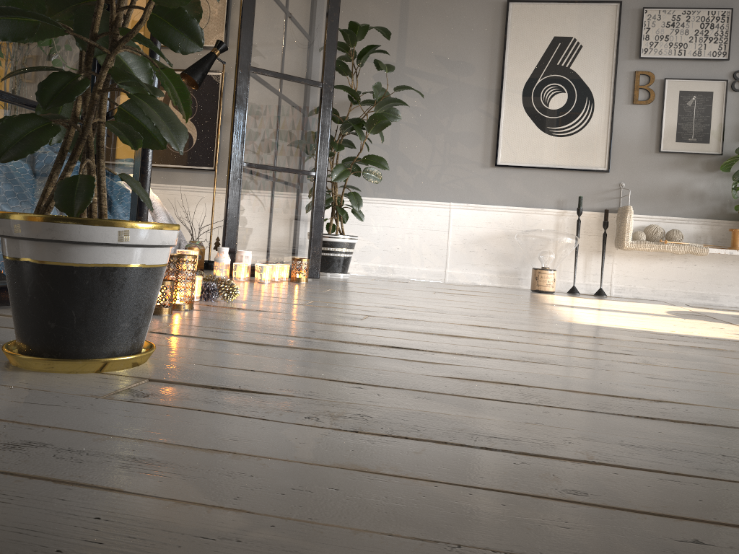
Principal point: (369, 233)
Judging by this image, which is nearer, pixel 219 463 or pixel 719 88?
pixel 219 463

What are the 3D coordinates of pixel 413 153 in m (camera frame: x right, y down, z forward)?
(0.33, -0.61, 4.86)

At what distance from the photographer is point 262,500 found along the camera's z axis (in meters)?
0.71

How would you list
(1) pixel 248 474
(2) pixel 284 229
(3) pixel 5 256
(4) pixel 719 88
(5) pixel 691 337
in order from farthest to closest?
1. (4) pixel 719 88
2. (2) pixel 284 229
3. (5) pixel 691 337
4. (3) pixel 5 256
5. (1) pixel 248 474

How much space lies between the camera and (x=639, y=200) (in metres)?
4.57

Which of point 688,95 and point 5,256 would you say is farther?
point 688,95

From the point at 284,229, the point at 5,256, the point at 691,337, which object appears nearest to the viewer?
the point at 5,256

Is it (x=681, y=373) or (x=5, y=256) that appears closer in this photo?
(x=5, y=256)

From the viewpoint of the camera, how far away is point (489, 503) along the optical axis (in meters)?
0.74

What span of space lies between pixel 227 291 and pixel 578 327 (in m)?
1.40

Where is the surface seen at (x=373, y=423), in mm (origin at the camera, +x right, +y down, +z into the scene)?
(6, 304, 1022)

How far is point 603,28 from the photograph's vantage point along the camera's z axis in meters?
4.61

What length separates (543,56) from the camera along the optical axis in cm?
468

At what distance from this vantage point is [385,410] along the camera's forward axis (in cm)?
111

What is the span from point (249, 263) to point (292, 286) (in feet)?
1.01

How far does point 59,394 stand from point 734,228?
4582 millimetres

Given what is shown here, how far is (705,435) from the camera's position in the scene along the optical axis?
1.11 meters

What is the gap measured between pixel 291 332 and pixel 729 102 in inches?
157

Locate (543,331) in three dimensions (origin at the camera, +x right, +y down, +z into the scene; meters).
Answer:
(0.63, 0.36, 2.32)

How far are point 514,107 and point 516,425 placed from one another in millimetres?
3941

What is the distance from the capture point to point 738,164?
4455 millimetres

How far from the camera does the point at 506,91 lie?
472 cm

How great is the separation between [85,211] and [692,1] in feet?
15.0
